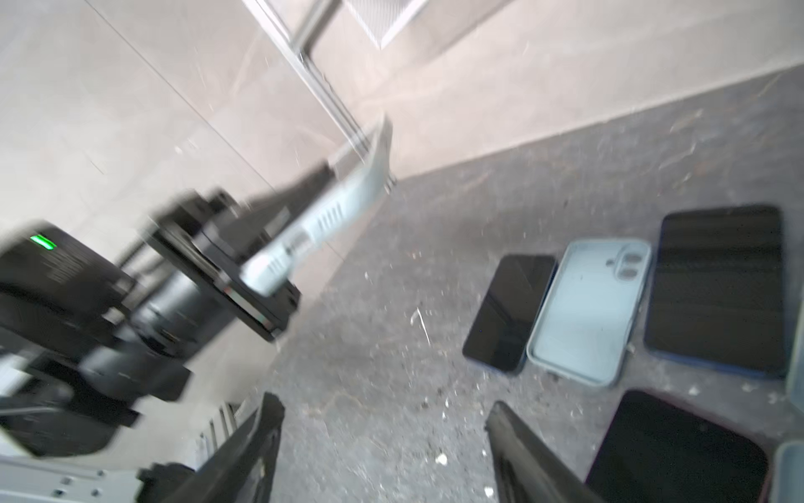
The longest measurement of the phone case at pixel [582, 329] is around 15.7 cm.
From the look of it, the phone case at pixel [582, 329] is 27.7 cm from the camera.
